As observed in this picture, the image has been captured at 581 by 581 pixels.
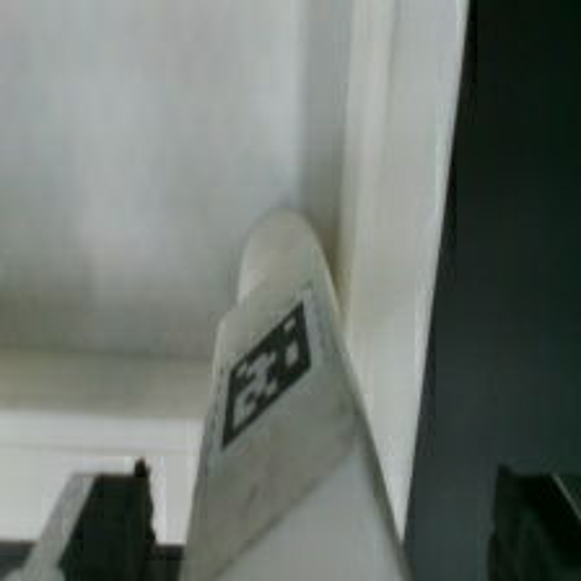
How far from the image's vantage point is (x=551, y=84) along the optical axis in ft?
0.498

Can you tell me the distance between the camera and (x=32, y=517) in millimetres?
136

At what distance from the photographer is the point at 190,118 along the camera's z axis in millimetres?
140

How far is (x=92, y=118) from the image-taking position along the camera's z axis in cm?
13.7

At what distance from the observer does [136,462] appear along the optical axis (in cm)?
13.4

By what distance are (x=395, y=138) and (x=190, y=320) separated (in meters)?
0.083

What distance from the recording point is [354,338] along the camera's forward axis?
0.439 feet

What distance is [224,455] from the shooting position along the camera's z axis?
7.8cm

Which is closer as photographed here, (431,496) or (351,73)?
(351,73)

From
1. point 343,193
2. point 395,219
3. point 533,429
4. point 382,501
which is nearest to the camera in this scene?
point 382,501

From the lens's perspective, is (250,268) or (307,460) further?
(250,268)

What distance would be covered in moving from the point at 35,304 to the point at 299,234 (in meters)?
0.097

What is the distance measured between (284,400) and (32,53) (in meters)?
0.113

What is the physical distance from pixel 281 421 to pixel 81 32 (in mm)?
106

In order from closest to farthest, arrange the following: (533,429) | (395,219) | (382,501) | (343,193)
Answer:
(382,501) → (395,219) → (343,193) → (533,429)

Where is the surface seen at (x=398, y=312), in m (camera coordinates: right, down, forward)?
(0.034, 0.005, 0.133)

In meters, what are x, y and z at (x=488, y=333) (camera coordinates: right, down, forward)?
(0.081, 0.011, 0.171)

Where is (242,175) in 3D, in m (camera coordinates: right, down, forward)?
(-0.019, -0.022, 0.146)

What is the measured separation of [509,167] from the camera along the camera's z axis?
0.515 feet

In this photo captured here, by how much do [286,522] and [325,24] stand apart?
0.105 meters

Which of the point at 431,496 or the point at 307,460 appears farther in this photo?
the point at 431,496

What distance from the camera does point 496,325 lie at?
171 mm
